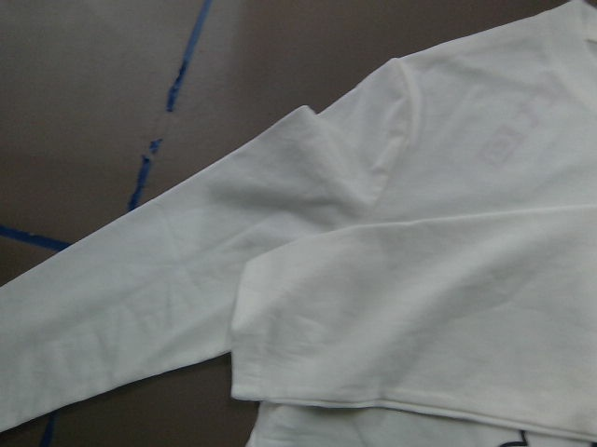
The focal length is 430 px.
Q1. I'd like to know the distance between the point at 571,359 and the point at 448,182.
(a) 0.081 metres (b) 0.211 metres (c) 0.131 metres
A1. (c)

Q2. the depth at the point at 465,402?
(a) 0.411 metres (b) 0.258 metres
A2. (b)

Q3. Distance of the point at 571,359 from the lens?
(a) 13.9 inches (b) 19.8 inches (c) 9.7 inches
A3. (c)

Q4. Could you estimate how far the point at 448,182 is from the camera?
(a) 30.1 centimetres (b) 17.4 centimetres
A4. (a)

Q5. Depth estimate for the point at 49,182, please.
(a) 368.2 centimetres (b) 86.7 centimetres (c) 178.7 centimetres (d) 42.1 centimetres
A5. (d)

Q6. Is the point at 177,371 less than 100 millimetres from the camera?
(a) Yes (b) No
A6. (b)

